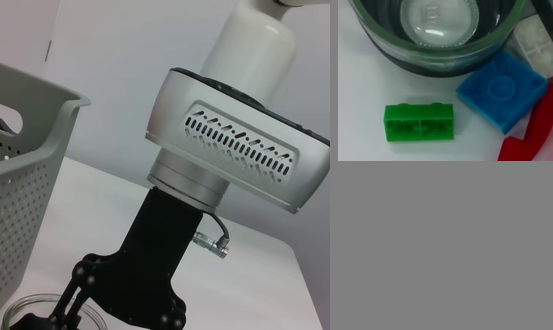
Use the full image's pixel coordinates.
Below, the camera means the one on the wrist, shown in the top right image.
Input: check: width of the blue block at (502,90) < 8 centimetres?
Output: Yes.
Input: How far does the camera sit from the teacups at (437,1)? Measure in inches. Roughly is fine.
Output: 8 inches.
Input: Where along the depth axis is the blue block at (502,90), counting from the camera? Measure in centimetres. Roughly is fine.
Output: 20 centimetres.
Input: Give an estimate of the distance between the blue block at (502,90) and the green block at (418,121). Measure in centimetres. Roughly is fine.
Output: 4 centimetres.
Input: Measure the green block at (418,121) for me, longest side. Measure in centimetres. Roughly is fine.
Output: 3 centimetres.
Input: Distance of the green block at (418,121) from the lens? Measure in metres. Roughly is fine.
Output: 0.19 metres.
